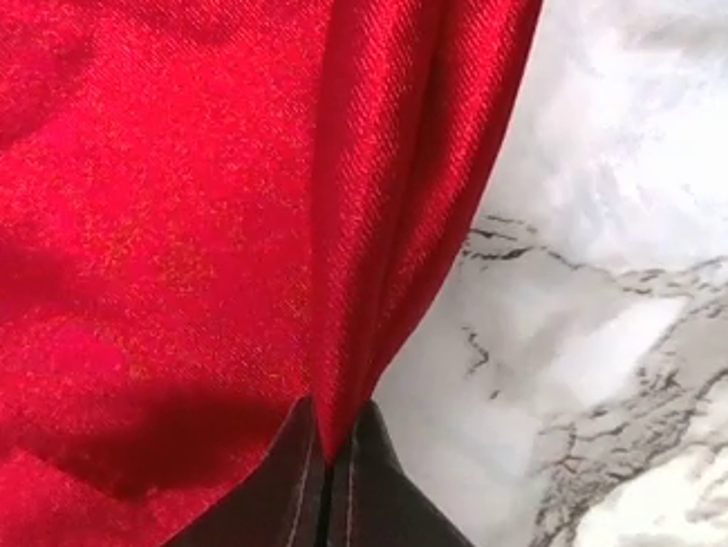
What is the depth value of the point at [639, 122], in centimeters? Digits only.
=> 14.1
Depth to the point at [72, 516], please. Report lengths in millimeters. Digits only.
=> 167
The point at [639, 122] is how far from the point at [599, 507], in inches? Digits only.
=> 2.8
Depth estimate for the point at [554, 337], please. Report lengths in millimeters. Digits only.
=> 153
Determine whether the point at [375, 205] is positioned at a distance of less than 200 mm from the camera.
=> yes
